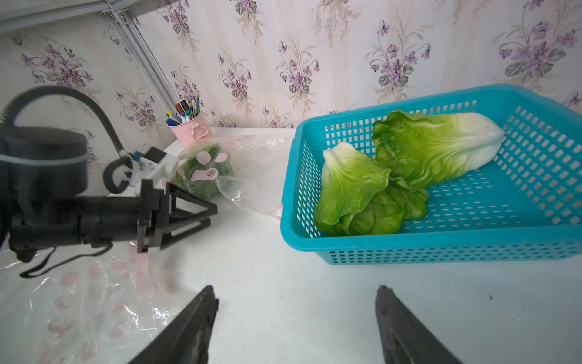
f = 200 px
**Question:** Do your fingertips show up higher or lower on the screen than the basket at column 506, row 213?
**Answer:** lower

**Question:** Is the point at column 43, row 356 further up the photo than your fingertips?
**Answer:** no

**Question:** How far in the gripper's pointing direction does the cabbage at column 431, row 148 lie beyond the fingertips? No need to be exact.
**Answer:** 23 centimeters

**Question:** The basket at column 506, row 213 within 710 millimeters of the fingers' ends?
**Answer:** yes

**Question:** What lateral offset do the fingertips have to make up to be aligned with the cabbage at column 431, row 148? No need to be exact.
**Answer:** right: 20 centimeters

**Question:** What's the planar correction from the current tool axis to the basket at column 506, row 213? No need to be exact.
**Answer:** right: 29 centimeters; down: 8 centimeters

